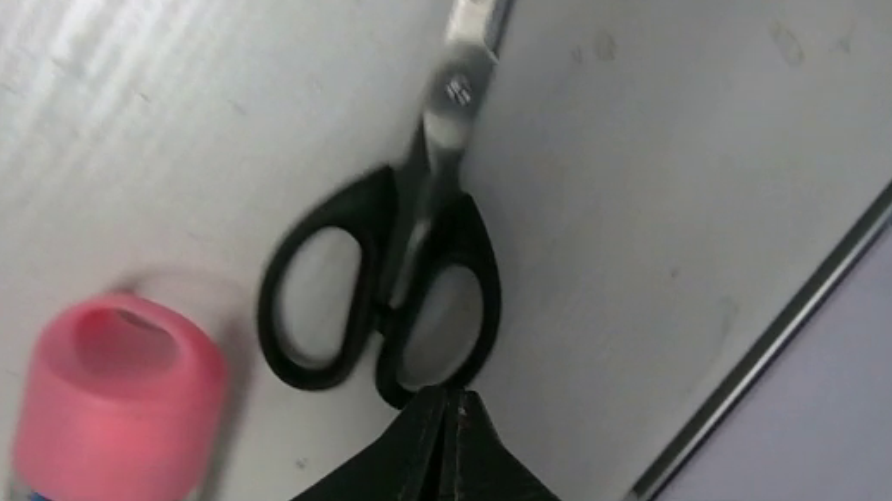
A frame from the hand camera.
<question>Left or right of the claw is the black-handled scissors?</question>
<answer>Left.</answer>
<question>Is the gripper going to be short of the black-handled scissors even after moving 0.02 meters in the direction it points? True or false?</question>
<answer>True.</answer>
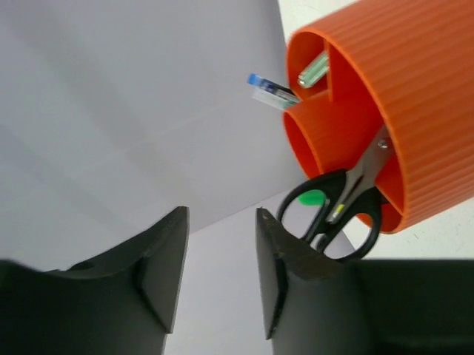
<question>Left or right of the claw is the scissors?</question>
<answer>Right.</answer>
